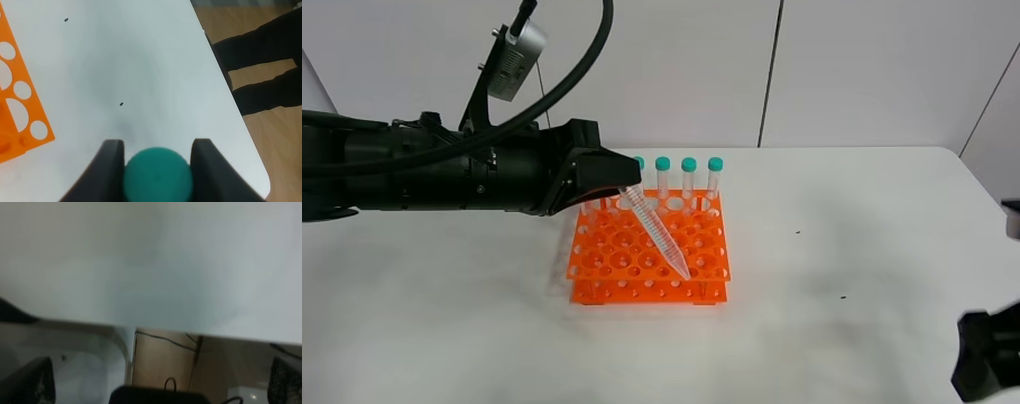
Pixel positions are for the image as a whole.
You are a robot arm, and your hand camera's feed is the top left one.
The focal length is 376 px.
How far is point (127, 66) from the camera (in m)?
0.523
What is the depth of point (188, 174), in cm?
11.0
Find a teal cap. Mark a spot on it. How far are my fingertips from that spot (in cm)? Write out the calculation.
Where the fingertips would meet: pixel (157, 167), depth ≈ 12.4 cm
Teal cap: pixel (157, 181), depth ≈ 10.7 cm
Forward = object depth - fingertip depth = 10.7 - 12.4 = -1.7 cm
Right of the fingertips ≈ -0.1 cm
Down from the fingertips ≈ 0.0 cm
Distance = √(forward² + right² + down²) = √((-1.7)² + (-0.1)² + 0.0²) = 1.7 cm
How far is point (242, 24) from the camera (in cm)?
303.3
